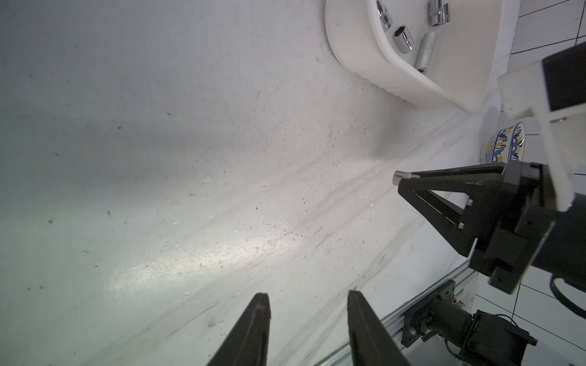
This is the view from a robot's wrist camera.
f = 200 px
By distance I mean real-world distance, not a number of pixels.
Operator: What's the spatial distance between the spot at (73, 235) and the spot at (135, 191)?
Robot: Approximately 0.037 meters
Operator: Measure the straight-line distance from the spot at (409, 82) to the spot at (434, 46).
Robot: Approximately 0.140 meters
Operator: Under 0.09 meters from the camera, the spot at (73, 140)?
Robot: No
Operator: Report the point-to-point distance between the spot at (467, 218) and the spot at (73, 140).
Robot: Approximately 0.270 meters
Operator: What's the depth to the spot at (135, 191)?
Robot: Approximately 0.133 meters
Operator: I'd like the distance from the camera to the spot at (467, 218).
Robot: Approximately 0.166 meters
Operator: Checking: how far is the spot at (73, 235) from my camera right now?
Robot: Approximately 0.121 meters
Operator: Guess how far the spot at (409, 82) is from the lens.
Robot: Approximately 0.194 meters
